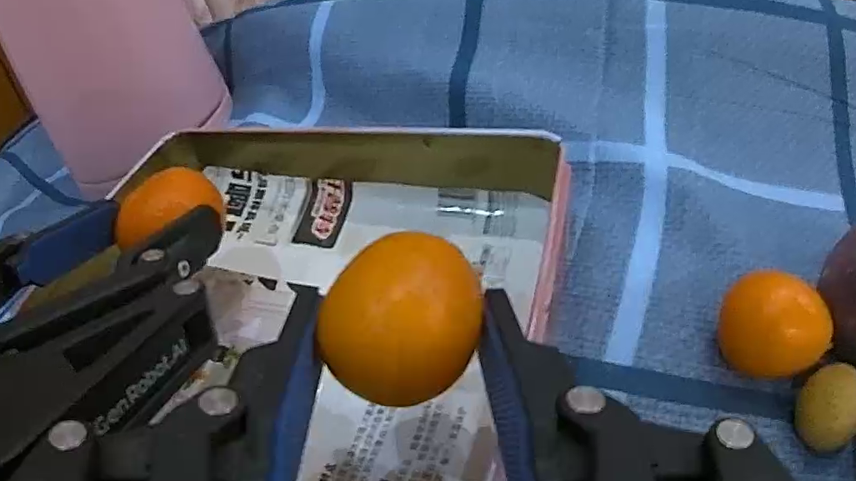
Would a 2 centimetres slot accommodate the small orange at [399, 318] widthwise?
A) No
B) Yes
=> A)
Pick the nearer of the blue checked cloth at [733, 119] and the small orange at [399, 318].
A) the blue checked cloth
B) the small orange
=> B)
